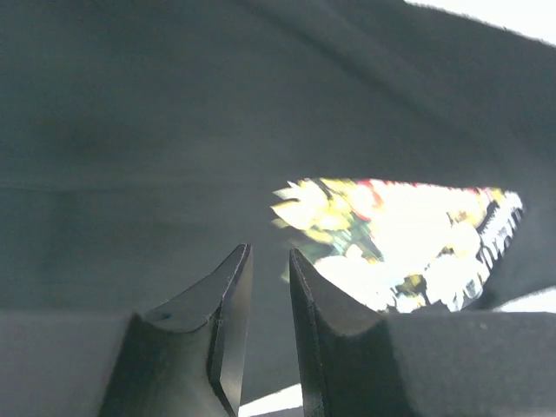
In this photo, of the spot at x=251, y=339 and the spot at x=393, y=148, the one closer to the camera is the spot at x=393, y=148.
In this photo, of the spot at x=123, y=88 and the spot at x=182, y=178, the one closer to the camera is the spot at x=123, y=88.
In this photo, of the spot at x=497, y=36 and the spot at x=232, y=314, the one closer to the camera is the spot at x=232, y=314.
